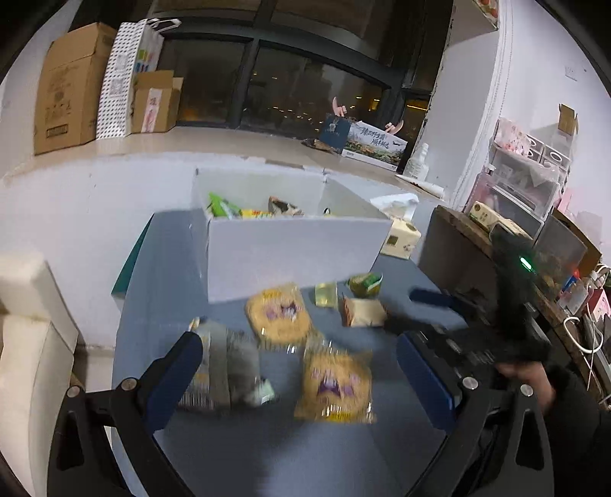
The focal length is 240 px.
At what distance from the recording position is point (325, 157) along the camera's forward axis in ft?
2.223

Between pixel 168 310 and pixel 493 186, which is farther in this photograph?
pixel 493 186

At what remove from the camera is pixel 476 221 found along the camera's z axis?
0.700 meters

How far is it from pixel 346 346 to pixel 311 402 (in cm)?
10.3

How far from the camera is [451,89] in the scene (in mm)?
612

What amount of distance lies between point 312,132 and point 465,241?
860 mm

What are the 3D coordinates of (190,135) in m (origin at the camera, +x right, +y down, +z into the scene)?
(-0.336, -0.392, 0.576)

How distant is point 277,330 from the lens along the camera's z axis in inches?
10.25

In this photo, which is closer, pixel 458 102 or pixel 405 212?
pixel 405 212

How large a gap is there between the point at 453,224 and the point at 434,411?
775mm

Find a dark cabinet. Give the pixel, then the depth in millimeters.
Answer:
(458,245), 883 millimeters

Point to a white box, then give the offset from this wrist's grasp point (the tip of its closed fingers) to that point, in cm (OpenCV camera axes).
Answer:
[294, 249], offset (-0.8, -5.4, 16.3)

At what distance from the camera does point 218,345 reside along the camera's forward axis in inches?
7.59

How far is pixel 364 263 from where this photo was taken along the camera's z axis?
1.298 feet

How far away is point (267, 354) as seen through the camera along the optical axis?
0.819 feet

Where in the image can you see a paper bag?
[126,77]

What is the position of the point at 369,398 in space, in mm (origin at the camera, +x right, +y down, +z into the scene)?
(74, 146, 218)

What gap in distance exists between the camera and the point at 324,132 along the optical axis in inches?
35.90

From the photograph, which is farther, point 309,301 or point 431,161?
point 431,161

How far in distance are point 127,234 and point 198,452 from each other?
0.490 meters
